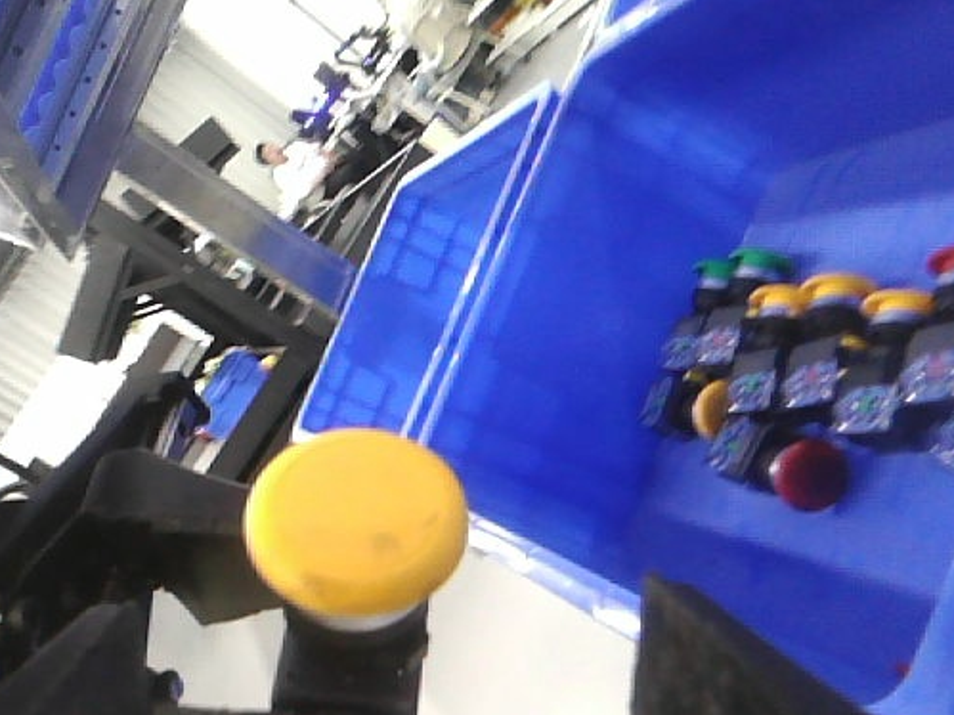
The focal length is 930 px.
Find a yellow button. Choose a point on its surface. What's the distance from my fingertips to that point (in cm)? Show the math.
Where the fingertips would meet: at (389, 660), depth ≈ 11.7 cm
Yellow button: at (358, 520), depth ≈ 15.6 cm
Forward = object depth − fingertip depth = 15.6 − 11.7 = 3.9 cm
Right of the fingertips ≈ -0.5 cm
Down from the fingertips ≈ -1.3 cm
Total distance = √(forward² + right² + down²) = √(3.9² + (-0.5)² + (-1.3)²) = 4.1 cm
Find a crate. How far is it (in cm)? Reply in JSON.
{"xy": [421, 274], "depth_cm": 113.2}
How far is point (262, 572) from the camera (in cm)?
15.5
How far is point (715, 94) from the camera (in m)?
0.61
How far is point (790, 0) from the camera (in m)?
0.49
